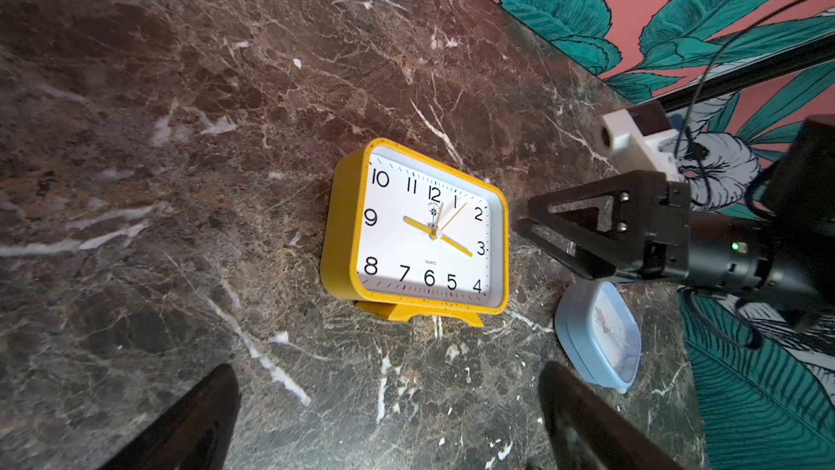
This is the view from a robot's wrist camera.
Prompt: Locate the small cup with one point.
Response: I can't find the small cup in this picture.

